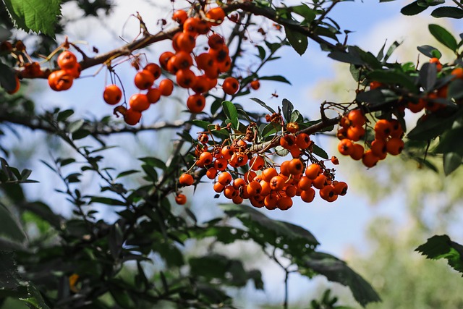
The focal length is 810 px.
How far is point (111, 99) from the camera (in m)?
0.364
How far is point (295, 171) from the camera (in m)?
0.371
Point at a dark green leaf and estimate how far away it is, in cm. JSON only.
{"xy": [393, 79], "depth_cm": 33.7}
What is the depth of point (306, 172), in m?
0.375
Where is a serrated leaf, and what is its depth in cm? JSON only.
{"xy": [296, 40], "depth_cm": 39.0}
